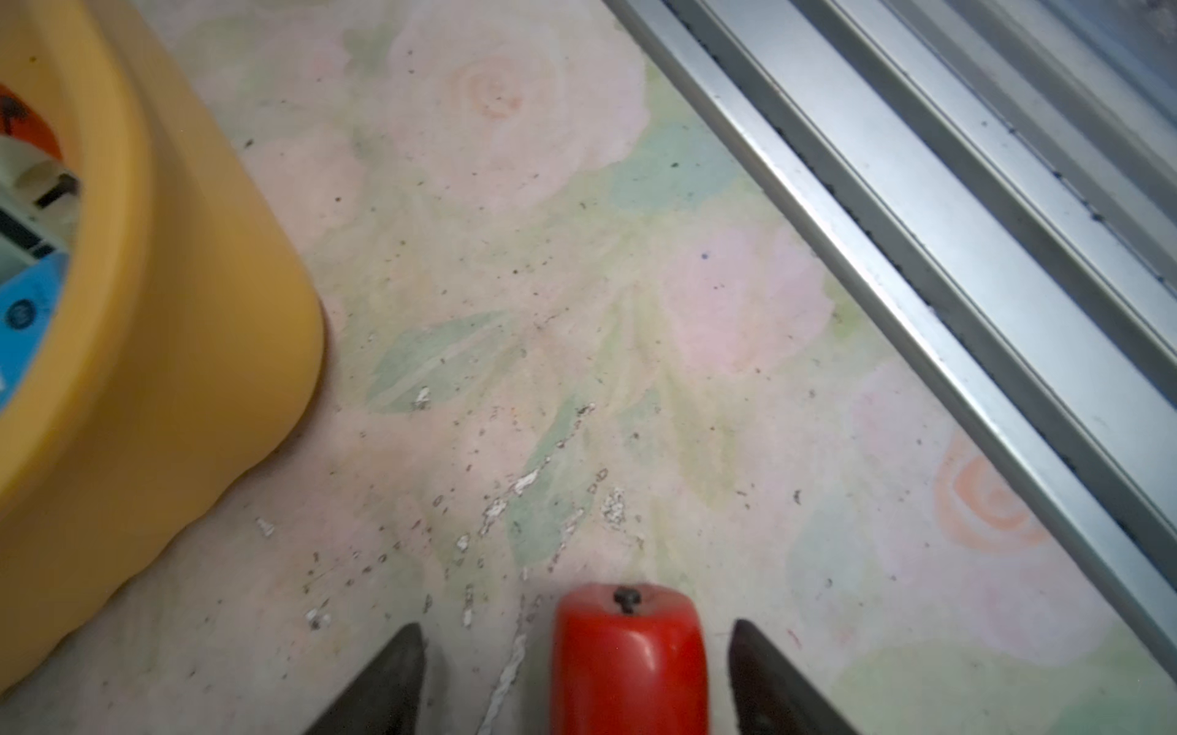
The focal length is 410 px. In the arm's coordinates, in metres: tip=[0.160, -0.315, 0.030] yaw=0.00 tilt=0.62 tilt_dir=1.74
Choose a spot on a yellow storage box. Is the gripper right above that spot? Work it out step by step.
Yellow storage box: pixel (169, 384)
Where the gripper would land: (583, 599)
Error right in the image ≈ -0.069 m
Error up in the image ≈ 0.049 m
Image right, in the arm's axes = (cos(yaw), sin(yaw)) = (cos(0.00), sin(0.00)) = (1.000, 0.000)
Image up, in the arm's axes = (-sin(yaw), cos(yaw)) = (0.000, 1.000)
Move = error right · image right + error up · image up = -0.069 · (1.000, 0.000) + 0.049 · (0.000, 1.000) = (-0.069, 0.049) m
New position = tip + move = (0.160, -0.315) + (-0.069, 0.049) = (0.091, -0.266) m
Distance to move = √((-0.069)² + 0.049²) = 0.085 m
Lined up (within 0.02 m)? 0.085 ≥ 0.02, so no
